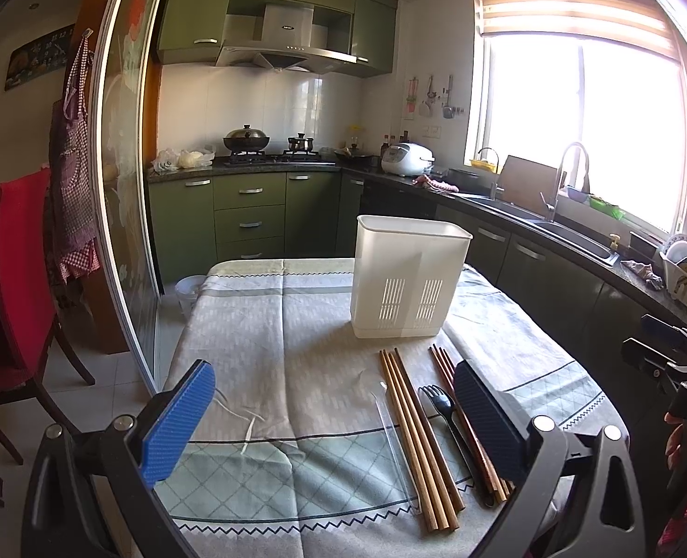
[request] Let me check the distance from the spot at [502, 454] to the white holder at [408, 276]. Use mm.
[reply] 293
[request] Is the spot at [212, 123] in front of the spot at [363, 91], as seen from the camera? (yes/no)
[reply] yes
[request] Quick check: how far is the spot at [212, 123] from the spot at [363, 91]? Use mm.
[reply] 1344
